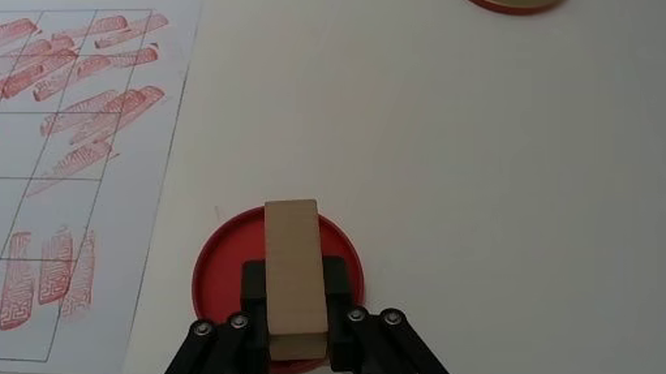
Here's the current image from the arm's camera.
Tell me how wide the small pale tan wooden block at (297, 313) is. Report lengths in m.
My estimate is 0.017 metres.
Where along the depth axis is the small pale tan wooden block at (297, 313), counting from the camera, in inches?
Somewhere near 6.0 inches.
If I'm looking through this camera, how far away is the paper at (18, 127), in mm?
254 millimetres from the camera.
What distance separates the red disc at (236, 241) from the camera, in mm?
Depth: 207 millimetres.
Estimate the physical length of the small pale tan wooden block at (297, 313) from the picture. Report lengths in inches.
Around 1.9 inches long.
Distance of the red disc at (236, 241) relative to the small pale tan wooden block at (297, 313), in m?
It's about 0.061 metres.
